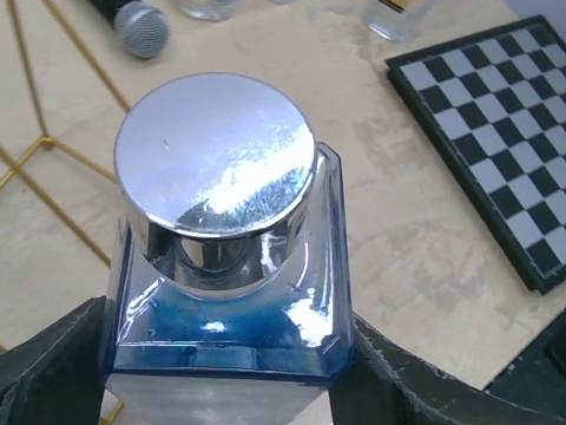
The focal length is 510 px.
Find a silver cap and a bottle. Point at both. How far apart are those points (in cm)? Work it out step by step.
Silver cap: pixel (216, 141), depth ≈ 8.7 cm
Bottle: pixel (226, 345), depth ≈ 10.0 cm
Gap across the image ≈ 3.8 cm
Depth gap = 10.0 − 8.7 = 1.3 cm
Straight-line distance = √(gap across the image² + depth gap²) = √(3.8² + 1.3²) = 4.0 cm
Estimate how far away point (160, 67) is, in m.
0.53
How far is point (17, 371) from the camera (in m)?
0.09
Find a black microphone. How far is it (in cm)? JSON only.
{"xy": [137, 19], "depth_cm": 48.5}
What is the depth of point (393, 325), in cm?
48.8
